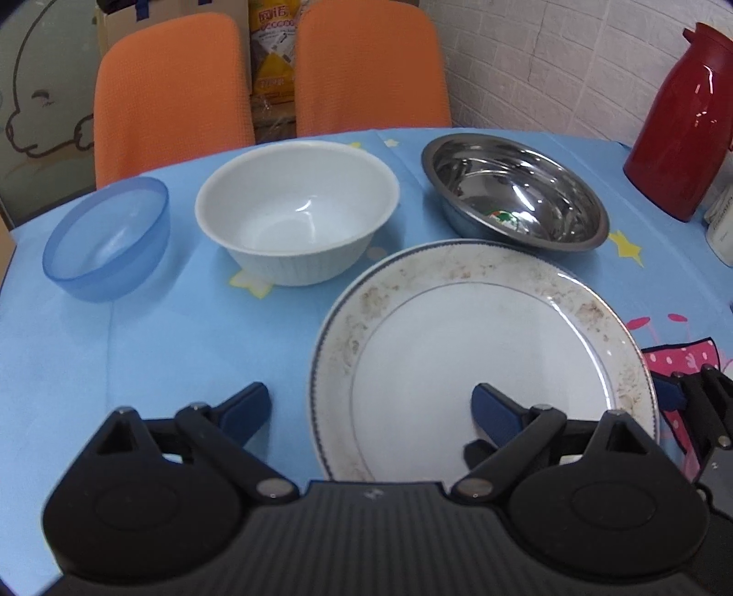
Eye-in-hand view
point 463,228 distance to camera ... 21 cm
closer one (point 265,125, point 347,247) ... point 347,247
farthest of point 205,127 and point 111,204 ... point 205,127
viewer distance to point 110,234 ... 20 cm
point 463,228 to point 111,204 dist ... 25 cm
